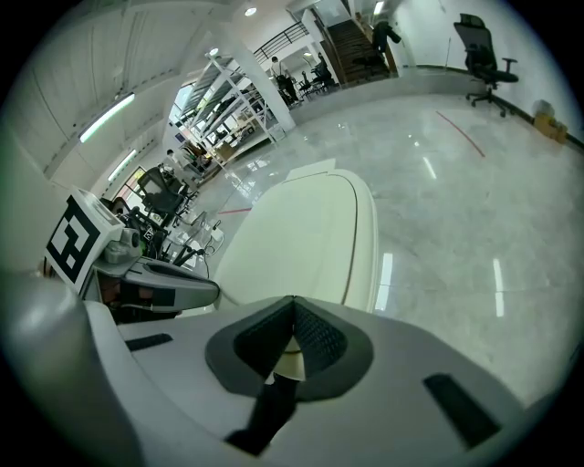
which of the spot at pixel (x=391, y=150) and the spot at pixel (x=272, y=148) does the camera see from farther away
The spot at pixel (x=272, y=148)
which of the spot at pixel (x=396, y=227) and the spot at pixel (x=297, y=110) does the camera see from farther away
The spot at pixel (x=297, y=110)
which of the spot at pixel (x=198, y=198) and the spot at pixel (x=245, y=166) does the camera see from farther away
The spot at pixel (x=198, y=198)
